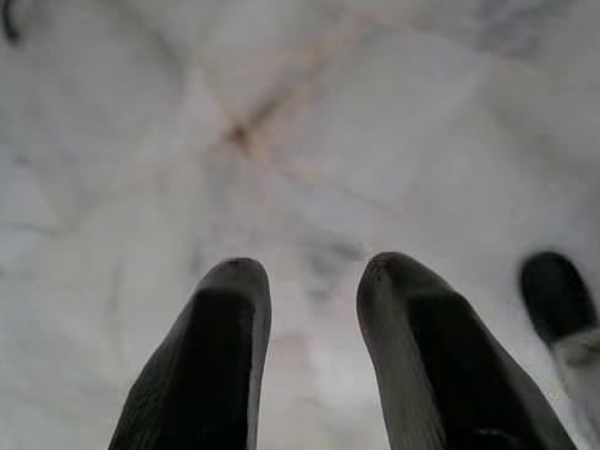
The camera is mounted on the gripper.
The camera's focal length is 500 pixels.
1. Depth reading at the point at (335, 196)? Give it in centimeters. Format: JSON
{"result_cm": 72.1}
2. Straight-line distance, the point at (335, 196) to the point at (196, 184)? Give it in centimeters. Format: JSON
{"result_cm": 24.6}
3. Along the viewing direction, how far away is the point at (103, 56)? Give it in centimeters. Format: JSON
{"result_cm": 87.9}
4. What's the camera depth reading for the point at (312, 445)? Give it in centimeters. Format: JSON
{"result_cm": 74.0}
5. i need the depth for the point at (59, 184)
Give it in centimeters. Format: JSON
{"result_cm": 90.8}
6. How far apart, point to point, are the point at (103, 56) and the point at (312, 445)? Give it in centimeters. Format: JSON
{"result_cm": 74.7}
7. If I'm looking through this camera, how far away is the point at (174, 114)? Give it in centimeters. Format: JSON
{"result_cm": 84.0}
